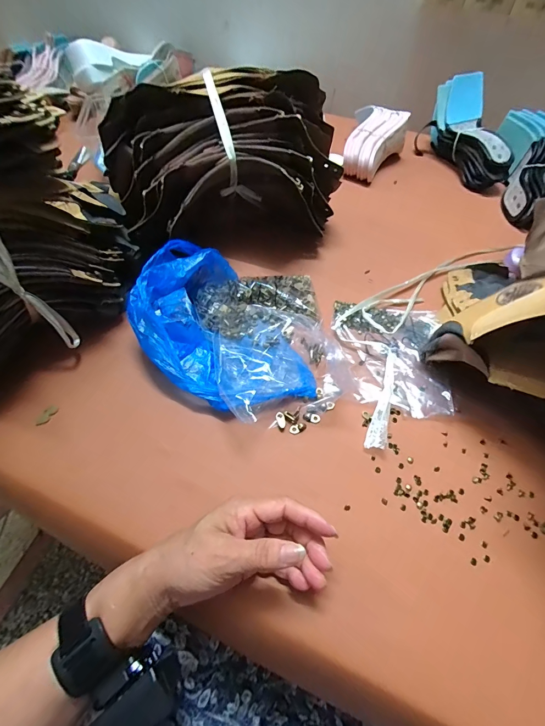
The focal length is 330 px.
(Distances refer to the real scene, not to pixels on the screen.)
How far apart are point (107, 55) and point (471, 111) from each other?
33.85 inches

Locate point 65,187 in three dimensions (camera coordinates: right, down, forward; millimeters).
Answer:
(-229, -194, 361)

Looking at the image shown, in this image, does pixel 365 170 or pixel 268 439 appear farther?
pixel 365 170

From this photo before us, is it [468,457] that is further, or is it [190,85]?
[190,85]

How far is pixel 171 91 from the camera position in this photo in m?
0.415

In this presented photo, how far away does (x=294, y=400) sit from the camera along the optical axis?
1.185ft

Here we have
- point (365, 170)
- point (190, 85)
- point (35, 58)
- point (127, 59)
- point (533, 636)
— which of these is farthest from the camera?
point (35, 58)

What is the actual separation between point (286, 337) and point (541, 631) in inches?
13.89

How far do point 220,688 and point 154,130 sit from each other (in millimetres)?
643

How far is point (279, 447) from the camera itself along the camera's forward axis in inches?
13.30

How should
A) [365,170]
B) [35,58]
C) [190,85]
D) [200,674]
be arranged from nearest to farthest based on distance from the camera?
1. [200,674]
2. [190,85]
3. [365,170]
4. [35,58]

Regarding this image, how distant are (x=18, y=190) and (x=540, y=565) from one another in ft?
1.923

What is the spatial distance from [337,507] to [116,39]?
121.9 centimetres

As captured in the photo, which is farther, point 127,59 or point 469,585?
point 127,59

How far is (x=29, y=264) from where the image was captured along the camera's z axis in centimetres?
32.1

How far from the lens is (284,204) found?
57.0cm

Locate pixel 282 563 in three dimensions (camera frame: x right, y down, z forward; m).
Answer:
(0.007, 0.139, 0.226)

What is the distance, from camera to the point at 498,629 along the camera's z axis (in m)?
0.261

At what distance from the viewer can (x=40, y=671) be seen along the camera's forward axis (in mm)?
215

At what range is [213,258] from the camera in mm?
437

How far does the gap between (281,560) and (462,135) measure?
0.790 metres

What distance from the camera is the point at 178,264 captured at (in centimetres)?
40.6

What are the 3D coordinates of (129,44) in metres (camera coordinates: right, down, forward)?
(-0.382, -0.850, 0.870)
